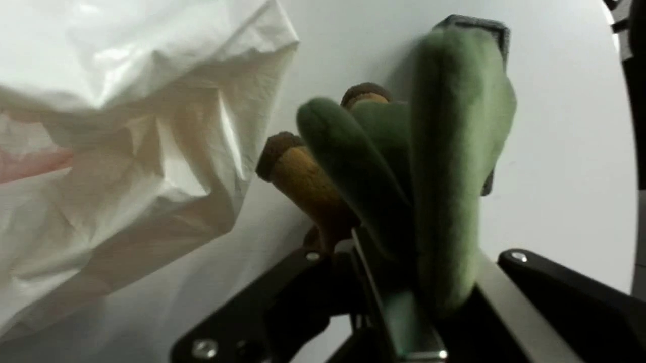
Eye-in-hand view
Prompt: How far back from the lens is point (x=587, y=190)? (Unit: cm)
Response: Approximately 32.3 centimeters

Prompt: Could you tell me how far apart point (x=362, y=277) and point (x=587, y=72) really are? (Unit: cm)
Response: Approximately 32.0 centimeters

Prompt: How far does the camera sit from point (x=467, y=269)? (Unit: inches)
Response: Approximately 3.4 inches

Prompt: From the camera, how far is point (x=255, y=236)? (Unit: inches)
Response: Approximately 11.3 inches

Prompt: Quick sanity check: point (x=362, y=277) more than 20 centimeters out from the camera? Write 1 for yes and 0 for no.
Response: 0

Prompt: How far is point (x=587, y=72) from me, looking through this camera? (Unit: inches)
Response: Approximately 12.3 inches

